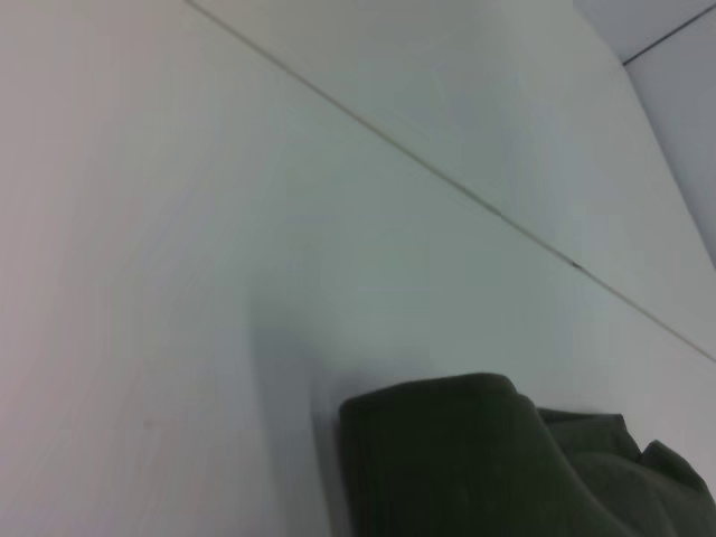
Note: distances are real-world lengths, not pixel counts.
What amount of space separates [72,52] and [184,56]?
0.050 metres

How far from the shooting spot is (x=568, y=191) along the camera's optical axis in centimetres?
54.1

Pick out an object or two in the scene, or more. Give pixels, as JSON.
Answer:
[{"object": "shirt", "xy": [480, 460]}]

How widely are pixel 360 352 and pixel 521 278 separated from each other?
177mm

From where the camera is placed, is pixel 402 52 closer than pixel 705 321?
Yes

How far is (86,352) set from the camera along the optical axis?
17.2 cm

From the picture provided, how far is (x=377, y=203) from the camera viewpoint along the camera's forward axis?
31.6 cm

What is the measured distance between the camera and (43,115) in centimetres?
19.6

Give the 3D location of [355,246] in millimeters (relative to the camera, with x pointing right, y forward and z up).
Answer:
(2, 284, 11)

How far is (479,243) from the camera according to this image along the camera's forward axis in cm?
37.9

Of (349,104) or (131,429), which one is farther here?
(349,104)

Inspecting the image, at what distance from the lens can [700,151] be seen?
88.8 cm

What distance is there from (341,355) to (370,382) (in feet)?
0.052

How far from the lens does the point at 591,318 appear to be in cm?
45.5

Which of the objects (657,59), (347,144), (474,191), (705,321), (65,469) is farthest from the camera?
(657,59)

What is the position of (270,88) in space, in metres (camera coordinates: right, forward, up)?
(-0.034, 0.292, 0.078)

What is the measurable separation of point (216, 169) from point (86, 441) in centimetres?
11.1

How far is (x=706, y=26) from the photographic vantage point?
91.8 centimetres
